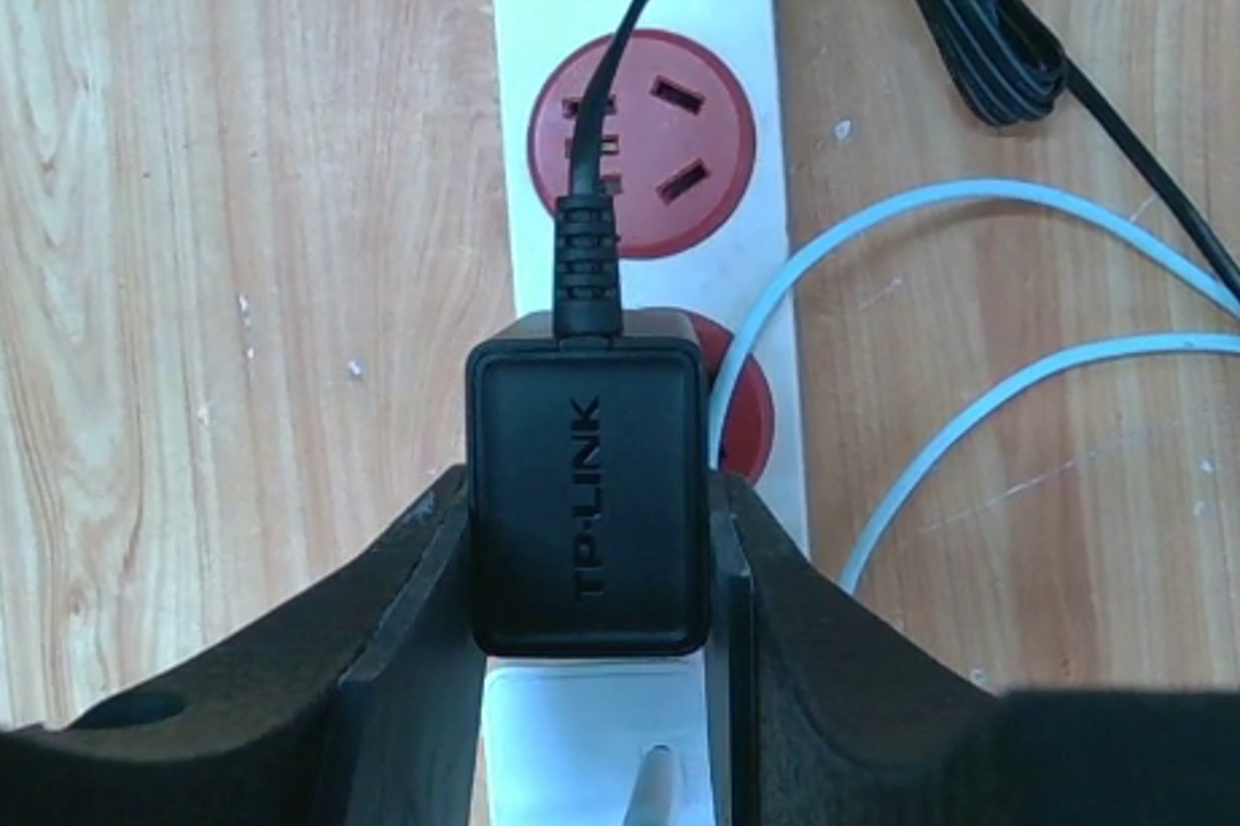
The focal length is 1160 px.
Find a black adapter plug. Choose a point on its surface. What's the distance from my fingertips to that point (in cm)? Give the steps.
Where the fingertips would meet: at (599, 498), depth ≈ 14.9 cm
Black adapter plug: at (587, 534), depth ≈ 12.5 cm
Forward = object depth - fingertip depth = 12.5 - 14.9 = -2.4 cm
Right of the fingertips ≈ 0.0 cm
Down from the fingertips ≈ 0.1 cm
Distance = √(forward² + right² + down²) = √((-2.4)² + 0.0² + 0.1²) = 2.4 cm
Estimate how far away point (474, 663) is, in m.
0.135
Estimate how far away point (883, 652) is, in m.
0.087
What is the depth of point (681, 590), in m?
0.125
